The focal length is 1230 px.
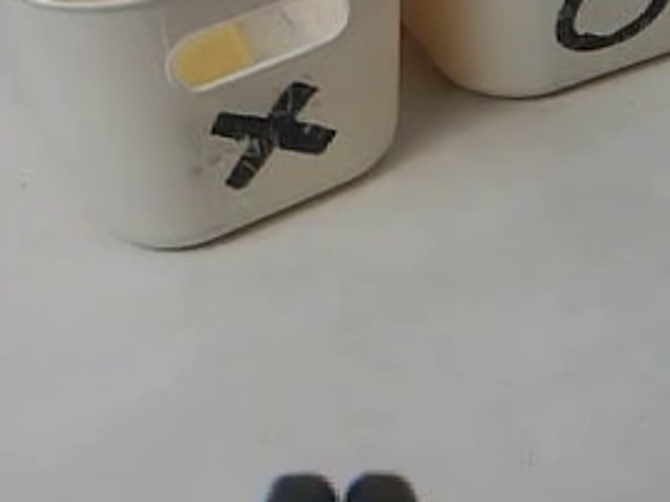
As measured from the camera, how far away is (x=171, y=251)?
0.561 meters

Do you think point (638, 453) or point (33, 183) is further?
point (33, 183)

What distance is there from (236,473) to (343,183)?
6.45 inches

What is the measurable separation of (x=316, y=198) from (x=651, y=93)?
0.582 ft

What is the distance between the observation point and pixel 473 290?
1.738 feet

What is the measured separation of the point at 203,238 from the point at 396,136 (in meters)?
0.116

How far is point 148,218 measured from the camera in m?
0.541

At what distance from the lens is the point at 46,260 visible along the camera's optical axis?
0.563 meters

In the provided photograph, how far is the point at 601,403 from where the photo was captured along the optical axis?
482 millimetres

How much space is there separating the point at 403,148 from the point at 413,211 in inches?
1.75

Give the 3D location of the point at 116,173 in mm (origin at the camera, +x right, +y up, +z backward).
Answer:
(-93, 33, -523)

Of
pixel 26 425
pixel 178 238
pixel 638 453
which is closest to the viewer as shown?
pixel 638 453

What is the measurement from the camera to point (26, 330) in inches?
21.04

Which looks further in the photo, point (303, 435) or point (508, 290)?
point (508, 290)

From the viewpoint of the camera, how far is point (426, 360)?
0.505 metres

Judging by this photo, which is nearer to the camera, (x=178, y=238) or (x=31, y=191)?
(x=178, y=238)

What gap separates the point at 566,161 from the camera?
1.913 ft

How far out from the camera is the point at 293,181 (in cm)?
55.5

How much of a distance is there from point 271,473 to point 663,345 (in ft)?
0.547

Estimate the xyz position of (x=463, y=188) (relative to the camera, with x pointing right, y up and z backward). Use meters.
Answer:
(0.060, 0.029, -0.575)

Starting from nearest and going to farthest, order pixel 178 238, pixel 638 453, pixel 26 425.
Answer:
pixel 638 453 < pixel 26 425 < pixel 178 238

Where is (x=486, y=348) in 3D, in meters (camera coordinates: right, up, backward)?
(0.062, -0.040, -0.507)

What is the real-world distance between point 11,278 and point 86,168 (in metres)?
0.066
